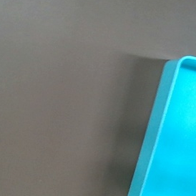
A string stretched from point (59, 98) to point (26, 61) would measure 89 millimeters.
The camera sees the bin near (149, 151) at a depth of 452 millimeters.
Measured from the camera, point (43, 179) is 540 millimeters away.
